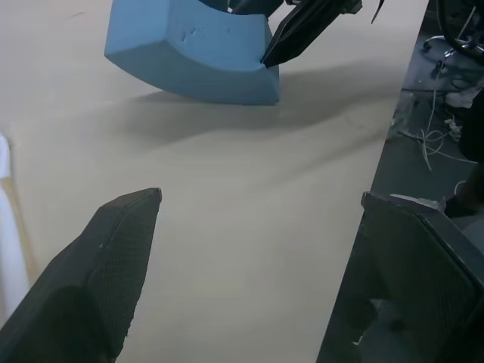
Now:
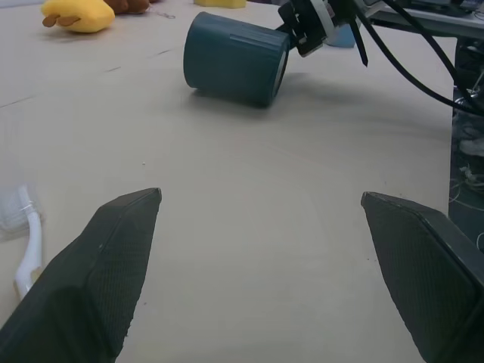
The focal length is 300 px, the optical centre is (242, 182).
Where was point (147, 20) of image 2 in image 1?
out of view
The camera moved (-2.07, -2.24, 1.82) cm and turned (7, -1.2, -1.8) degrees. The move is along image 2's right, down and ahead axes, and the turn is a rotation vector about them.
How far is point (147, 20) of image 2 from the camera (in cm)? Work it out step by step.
Same point in image 1: out of view, so can't triangulate
Depth by eye ≈ 53.8 cm
